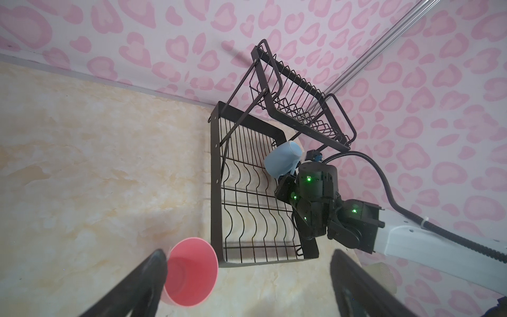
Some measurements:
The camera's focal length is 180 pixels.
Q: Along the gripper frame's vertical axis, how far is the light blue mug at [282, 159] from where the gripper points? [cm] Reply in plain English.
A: The gripper's vertical error to the light blue mug at [282, 159], expressed in its own frame, is 15.4cm down.
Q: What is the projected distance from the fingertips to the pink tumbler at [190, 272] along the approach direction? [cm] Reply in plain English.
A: Measured along the approach axis, the fingertips are short of the pink tumbler at [190, 272] by 13.1cm.
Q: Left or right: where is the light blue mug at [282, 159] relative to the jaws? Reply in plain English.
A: In this image, the light blue mug at [282, 159] sits on the gripper's right.
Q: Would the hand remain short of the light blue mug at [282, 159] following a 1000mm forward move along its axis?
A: no
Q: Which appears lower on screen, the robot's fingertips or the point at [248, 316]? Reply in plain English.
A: The point at [248, 316] is lower in the camera image.
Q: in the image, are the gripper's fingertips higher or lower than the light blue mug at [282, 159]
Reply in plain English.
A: The gripper's fingertips are lower in the image.
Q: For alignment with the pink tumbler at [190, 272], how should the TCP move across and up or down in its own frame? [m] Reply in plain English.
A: The alignment correction needed for the pink tumbler at [190, 272] in the end effector's frame is 0.101m left and 0.220m down.
